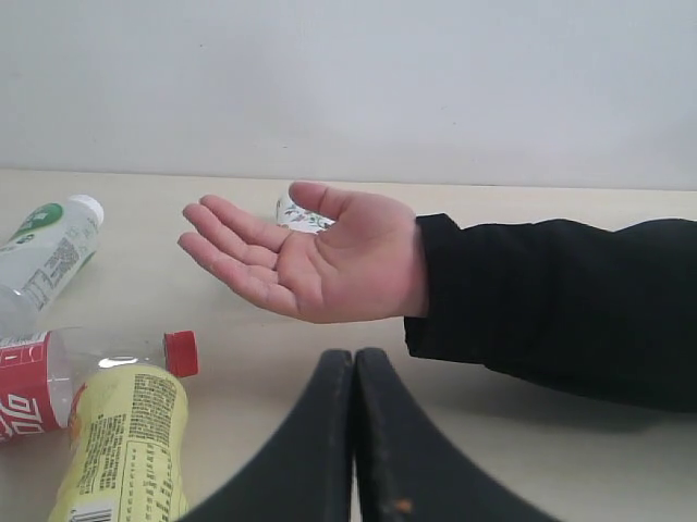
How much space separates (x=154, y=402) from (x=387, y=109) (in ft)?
1.50

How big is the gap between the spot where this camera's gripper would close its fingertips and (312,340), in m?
0.31

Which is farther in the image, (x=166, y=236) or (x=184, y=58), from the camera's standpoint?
(x=184, y=58)

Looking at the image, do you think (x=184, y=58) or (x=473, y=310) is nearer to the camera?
(x=473, y=310)

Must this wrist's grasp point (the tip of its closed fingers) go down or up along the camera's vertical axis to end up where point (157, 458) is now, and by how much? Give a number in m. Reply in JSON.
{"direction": "down", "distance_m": 0.074}

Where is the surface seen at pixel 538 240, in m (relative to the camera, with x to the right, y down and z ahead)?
(0.107, 0.000, 0.300)

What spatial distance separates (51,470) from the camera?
1.068ft

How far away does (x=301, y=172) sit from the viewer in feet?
2.31

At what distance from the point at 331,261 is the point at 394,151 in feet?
1.29

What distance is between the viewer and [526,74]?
2.009 ft

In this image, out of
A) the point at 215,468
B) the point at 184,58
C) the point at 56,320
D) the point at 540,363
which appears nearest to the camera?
the point at 540,363

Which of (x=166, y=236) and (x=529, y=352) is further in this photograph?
(x=166, y=236)

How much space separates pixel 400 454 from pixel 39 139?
0.77 meters

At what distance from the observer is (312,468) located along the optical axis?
0.239ft

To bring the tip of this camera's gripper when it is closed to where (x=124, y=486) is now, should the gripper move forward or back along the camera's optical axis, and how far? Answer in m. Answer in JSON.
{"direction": "forward", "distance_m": 0.124}

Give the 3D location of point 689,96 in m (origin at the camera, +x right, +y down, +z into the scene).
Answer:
(0.387, -0.164, 0.611)

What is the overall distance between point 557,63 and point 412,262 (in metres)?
0.42

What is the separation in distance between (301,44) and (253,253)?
376 millimetres

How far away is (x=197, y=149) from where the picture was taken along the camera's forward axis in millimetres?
698

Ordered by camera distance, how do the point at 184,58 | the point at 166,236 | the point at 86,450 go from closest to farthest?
the point at 86,450
the point at 166,236
the point at 184,58

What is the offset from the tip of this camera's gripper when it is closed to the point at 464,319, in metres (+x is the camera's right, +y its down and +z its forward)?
(0.062, 0.009, 0.171)

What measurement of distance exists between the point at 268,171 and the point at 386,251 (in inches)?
17.23

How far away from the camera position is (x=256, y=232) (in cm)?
32.8

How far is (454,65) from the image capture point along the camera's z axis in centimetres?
61.4

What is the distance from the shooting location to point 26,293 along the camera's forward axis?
0.39m

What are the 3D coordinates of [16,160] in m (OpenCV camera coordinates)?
(-0.445, -0.109, 0.731)

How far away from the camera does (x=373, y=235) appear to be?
1.001 ft
